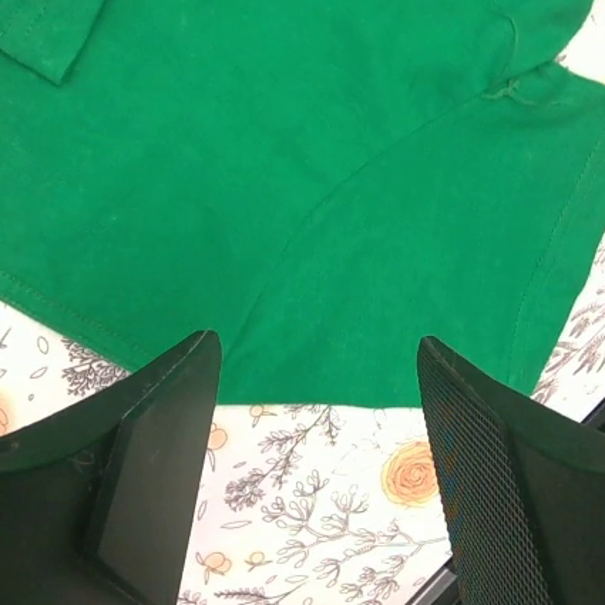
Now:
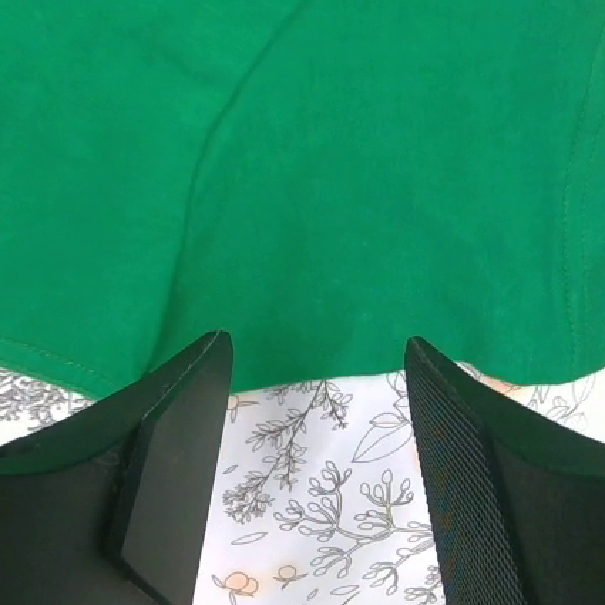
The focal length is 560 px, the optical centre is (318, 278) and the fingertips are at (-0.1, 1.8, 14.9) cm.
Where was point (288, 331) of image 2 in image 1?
[316, 364]
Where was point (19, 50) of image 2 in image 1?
[191, 123]
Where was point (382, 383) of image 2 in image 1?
[369, 416]
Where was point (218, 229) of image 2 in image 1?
[292, 281]
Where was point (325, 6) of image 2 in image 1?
[406, 150]
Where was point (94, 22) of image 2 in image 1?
[250, 118]
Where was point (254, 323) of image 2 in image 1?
[294, 353]
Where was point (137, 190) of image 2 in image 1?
[244, 240]
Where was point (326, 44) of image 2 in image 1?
[400, 175]
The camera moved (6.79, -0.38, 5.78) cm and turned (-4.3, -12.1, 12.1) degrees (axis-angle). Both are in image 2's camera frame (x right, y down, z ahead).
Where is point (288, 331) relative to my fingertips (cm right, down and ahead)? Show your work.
In image 1: (316, 364)
Lens distortion: small
With the camera's turn undone = (316, 364) rotated by (4.3, 12.1, -12.1) degrees = (449, 309)
Parallax in x = 449 - 288 = 161 px
Pixels from centre = 449 - 318 = 131 px
Depth = (focal length * move right - pixels from centre * move ahead) / parallax = (560 * 6.79 - 131 * 5.78) / 161 = (3802.4 - 757.18) / 161 = 3045.22 / 161 = 18.9 cm
Right of the camera = (x - centre x) * depth / focal length = (288 - 318) * 18.9 / 560 = -1.0 cm
Down from the camera = (y - centre y) * depth / focal length = (331 - 278) * 18.9 / 560 = 1.8 cm
Offset = (right, down, depth) - fingertips = (-1.0, 1.8, 18.9) - (-0.1, 1.8, 14.9) = (-0.9, 0.0, 4.0) cm
Would closing now pinch that exact spot? no
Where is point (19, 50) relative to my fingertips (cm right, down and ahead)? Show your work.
In image 1: (191, 123)
Lens distortion: small
With the camera's turn undone = (191, 123) rotated by (4.3, 12.1, -12.1) degrees = (276, 100)
Parallax in x = 276 - 19 = 257 px
Pixels from centre = 276 - 318 = -42 px
Depth = (focal length * move right - pixels from centre * move ahead) / parallax = (560 * 6.79 - (-42) * 5.78) / 257 = (3802.4 - (-242.76)) / 257 = 4045.16 / 257 = 15.7 cm
Right of the camera: about -8.5 cm
Down from the camera: about -6.5 cm
Offset = (right, down, depth) - fingertips = (-8.5, -6.5, 15.7) - (-0.1, 1.8, 14.9) = (-8.4, -8.3, 0.8) cm
Would closing now pinch that exact spot? no
